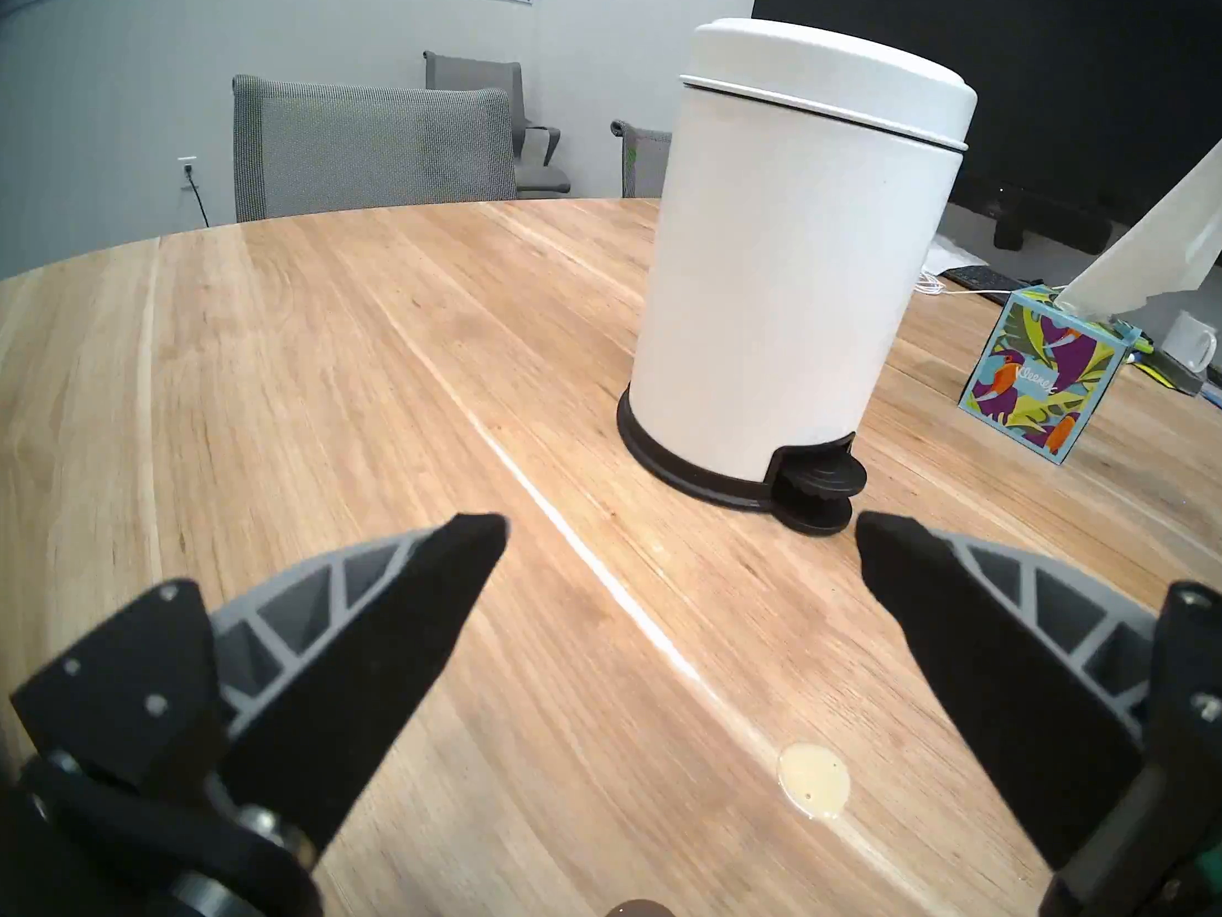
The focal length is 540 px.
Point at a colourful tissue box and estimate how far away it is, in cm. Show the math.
Position in the image: (1046, 368)
Edges: (1009, 435), (1073, 316)
Size in the image = √((1073 − 1009)² + (435 − 316)²) = 135 px
Actual size ≈ 12.6 cm
Distance = focal length × actual size / size in the image = 540 × 12.6 / 135 = 50.4 cm
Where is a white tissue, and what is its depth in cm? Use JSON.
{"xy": [1169, 250], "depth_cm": 35.0}
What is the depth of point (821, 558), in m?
0.321
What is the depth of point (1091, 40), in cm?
87.8
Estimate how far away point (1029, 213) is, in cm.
103.8
